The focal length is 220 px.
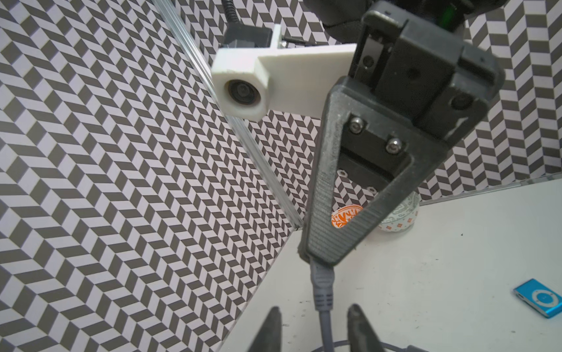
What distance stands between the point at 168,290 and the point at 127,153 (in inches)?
10.89

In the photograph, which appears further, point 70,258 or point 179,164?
point 179,164

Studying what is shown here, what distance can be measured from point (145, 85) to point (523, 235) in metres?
0.782

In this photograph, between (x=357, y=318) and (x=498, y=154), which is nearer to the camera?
(x=357, y=318)

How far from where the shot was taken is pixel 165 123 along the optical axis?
1.832ft

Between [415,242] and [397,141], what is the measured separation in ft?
1.340

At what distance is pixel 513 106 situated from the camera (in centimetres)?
38.6

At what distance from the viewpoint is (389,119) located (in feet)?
0.364

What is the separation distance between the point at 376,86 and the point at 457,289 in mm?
359

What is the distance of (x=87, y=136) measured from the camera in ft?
1.484

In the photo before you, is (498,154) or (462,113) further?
(498,154)

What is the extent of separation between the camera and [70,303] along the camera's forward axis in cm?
38.0

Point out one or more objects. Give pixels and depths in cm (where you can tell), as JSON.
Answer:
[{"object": "white table", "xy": [464, 248], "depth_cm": 35.2}, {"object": "grey cable", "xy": [324, 302]}]

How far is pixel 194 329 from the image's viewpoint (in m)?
0.486

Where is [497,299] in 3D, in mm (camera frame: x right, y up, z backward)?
(298, -158, -266)

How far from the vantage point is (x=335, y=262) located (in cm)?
9.5

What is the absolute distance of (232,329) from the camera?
526mm

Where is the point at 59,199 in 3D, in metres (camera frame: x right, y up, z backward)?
(-0.361, -0.038, -0.405)
